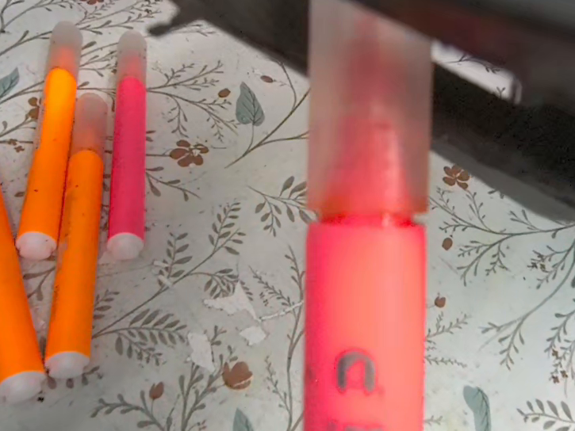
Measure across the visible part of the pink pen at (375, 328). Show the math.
True span ≈ 1.3 cm
Edges: (306, 327), (424, 329)
Span in pixels = sqrt((424 - 306)^2 + (329 - 327)^2) = 118 px
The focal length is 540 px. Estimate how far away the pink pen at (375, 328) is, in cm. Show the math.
Distance from the camera = focal length * true span / span in pixels = 540 * 1.3 / 118 = 5.9 cm
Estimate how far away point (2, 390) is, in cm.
19.4
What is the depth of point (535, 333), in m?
0.293
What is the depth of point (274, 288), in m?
0.260
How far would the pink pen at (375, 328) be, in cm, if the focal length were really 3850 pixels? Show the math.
Distance from the camera = focal length * true span / span in pixels = 3850 * 1.3 / 118 = 42.4 cm
